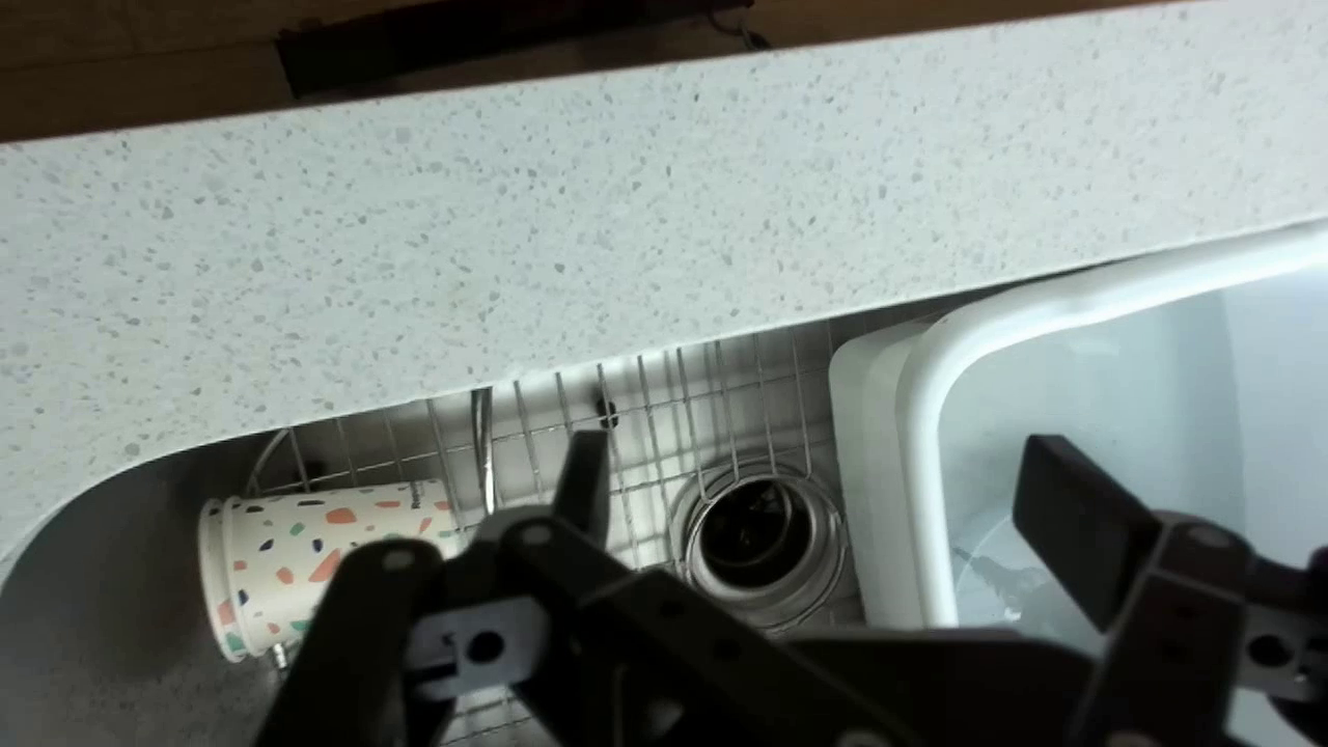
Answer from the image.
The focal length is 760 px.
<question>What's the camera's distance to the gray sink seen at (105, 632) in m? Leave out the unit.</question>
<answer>0.330</answer>
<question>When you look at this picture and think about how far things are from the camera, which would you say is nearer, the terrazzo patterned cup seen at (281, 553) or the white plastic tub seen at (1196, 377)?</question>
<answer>terrazzo patterned cup</answer>
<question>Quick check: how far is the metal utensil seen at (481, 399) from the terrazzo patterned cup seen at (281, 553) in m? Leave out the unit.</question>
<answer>0.137</answer>
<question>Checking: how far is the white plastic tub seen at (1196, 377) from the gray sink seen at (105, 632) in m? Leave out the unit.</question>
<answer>0.691</answer>
